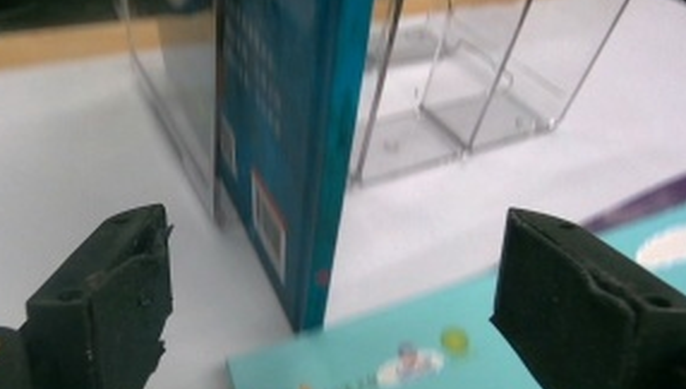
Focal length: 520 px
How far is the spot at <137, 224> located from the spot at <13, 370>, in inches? Roughly 1.4 inches
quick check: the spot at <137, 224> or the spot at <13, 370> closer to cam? The spot at <13, 370>
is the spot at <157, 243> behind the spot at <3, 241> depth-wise No
